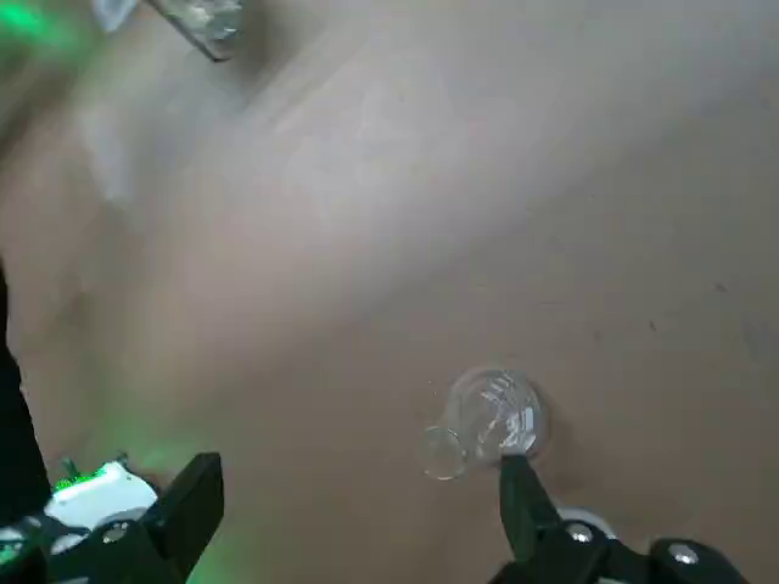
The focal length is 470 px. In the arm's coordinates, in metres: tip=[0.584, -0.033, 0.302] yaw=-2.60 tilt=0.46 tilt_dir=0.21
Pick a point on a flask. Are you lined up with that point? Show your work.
Flask: at (493, 415)
Going straight down, the gripper lands at: (525, 361)
Error right in the image ≈ -0.030 m
Error up in the image ≈ -0.051 m
Image right, in the arm's axes = (cos(yaw), sin(yaw)) = (cos(-2.60), sin(-2.60)) = (-0.857, -0.516)
Image up, in the arm's axes = (-sin(yaw), cos(yaw)) = (0.516, -0.857)
Move = error right · image right + error up · image up = -0.030 · (-0.857, -0.516) + (-0.051) · (0.516, -0.857) = (-0.001, 0.059) m
Goal = tip + move = (0.584, -0.033) + (-0.001, 0.059) = (0.583, 0.026) m
Length of the move = √((-0.001)² + 0.059²) = 0.059 m
Lined up (within 0.02 m)? 0.059 ≥ 0.02, so no
